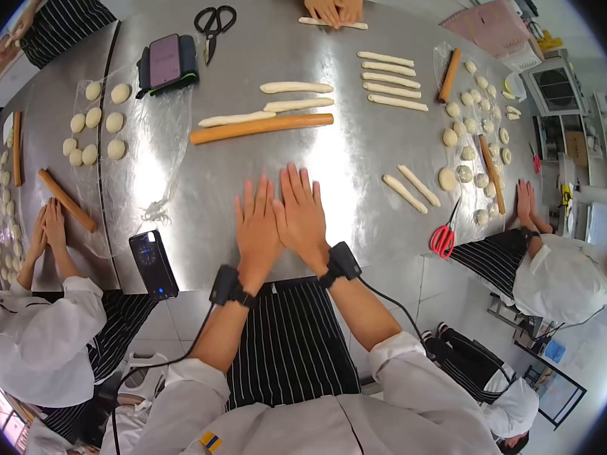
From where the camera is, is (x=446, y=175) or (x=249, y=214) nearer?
(x=249, y=214)

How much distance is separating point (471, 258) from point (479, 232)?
0.982ft

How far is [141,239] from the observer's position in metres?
0.42

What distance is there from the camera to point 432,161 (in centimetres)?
54.6

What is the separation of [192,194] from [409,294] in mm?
1820

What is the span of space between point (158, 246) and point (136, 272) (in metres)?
0.09

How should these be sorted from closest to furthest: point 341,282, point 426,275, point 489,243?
point 341,282 < point 489,243 < point 426,275

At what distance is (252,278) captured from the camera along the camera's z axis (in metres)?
0.42

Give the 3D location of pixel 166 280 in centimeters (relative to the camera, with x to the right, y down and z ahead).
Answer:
(-30.9, 11.9, 45.2)

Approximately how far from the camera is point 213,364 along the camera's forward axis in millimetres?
330

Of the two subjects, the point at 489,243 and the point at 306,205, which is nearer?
the point at 306,205

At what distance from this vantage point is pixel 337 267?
0.41 meters

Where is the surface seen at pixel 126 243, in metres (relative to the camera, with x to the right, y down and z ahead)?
(-0.406, 0.037, 0.420)

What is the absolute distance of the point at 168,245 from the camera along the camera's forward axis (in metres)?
2.09

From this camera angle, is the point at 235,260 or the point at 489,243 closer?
the point at 235,260

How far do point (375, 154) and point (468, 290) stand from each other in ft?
6.52

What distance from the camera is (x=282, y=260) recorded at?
20.41 inches

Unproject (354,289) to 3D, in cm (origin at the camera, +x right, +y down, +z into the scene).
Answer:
(9.0, 10.7, 39.0)

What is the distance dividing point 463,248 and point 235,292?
2.993 ft

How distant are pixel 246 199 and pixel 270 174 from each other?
7.1 cm

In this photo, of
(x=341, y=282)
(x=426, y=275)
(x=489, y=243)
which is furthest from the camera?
(x=426, y=275)

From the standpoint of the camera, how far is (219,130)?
42.8cm

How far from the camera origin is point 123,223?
41.7cm
